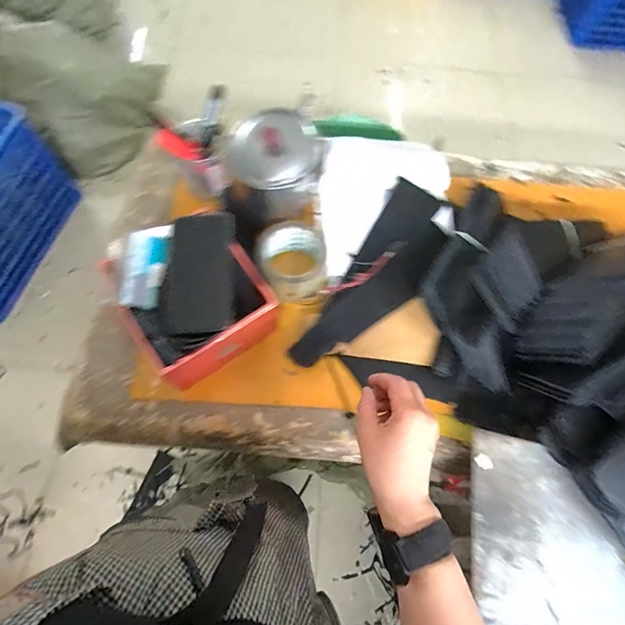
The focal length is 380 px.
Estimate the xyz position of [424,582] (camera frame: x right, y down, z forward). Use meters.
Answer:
(0.083, 0.200, 0.285)

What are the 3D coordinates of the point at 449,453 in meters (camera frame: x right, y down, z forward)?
(0.172, 0.178, 0.485)

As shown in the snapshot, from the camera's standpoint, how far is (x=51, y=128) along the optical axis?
1367 millimetres

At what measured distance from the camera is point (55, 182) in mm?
1351

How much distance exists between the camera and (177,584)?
291mm

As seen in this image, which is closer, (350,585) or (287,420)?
(287,420)

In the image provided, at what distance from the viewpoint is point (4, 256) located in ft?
4.08

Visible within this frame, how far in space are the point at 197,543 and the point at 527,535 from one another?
33.9 centimetres

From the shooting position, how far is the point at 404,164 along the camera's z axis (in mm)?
675

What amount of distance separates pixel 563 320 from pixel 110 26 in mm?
2391

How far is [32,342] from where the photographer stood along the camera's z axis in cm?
125.5

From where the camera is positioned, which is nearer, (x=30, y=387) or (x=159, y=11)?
(x=30, y=387)

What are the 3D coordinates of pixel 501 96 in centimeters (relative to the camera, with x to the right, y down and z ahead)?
(90.1, -102.7, 182.8)

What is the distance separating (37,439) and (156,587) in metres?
1.13

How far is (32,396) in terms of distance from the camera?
1194 millimetres

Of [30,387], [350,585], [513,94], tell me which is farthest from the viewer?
[513,94]

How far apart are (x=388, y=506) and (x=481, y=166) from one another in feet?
1.95

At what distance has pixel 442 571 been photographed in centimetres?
28.7

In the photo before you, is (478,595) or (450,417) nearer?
(478,595)

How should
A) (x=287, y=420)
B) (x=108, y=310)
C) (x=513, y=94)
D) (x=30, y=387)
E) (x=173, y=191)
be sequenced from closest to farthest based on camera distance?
1. (x=287, y=420)
2. (x=108, y=310)
3. (x=173, y=191)
4. (x=30, y=387)
5. (x=513, y=94)

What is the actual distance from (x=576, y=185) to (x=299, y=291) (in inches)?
20.57

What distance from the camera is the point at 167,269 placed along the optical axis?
18.68 inches

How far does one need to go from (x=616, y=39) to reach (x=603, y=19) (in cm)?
12.2
